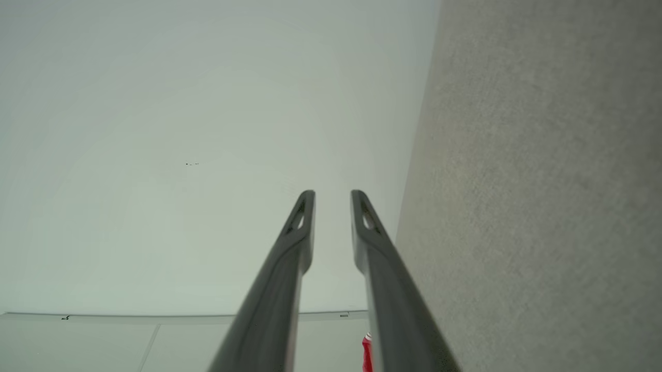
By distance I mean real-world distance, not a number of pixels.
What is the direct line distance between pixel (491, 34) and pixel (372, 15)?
36.5cm

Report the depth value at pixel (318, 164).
63.1cm

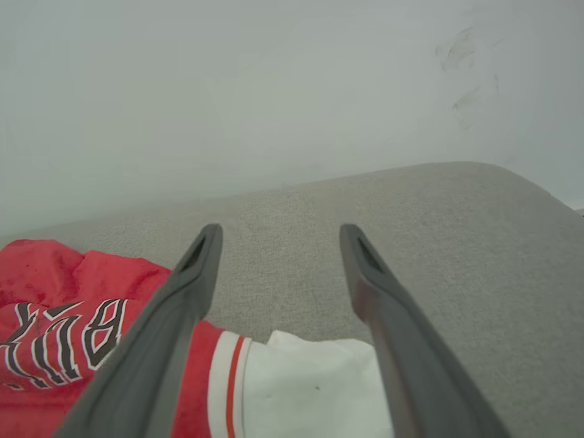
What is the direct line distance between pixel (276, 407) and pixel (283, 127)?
46.8cm

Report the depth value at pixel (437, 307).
22.7cm

